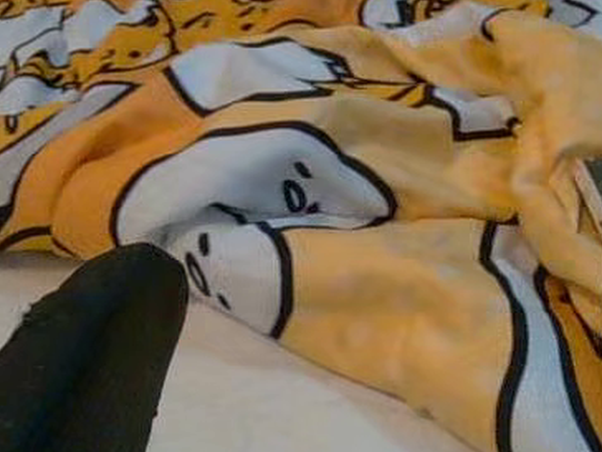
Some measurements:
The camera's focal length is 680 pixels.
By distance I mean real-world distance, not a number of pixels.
Euclidean distance pixel (597, 265) to pixel (422, 287): 7.1 cm
depth of pixel (422, 287): 27.8 cm
depth excess of pixel (349, 169) over pixel (424, 394): 5.8 cm
greater camera distance (pixel (597, 265), pixel (57, 68)): Pixel (57, 68)
pixel (151, 396) depth from viewpoint: 8.9 cm
pixel (566, 173) camera depth: 30.0 cm
measured distance pixel (349, 169) to pixel (424, 394): 11.5 cm
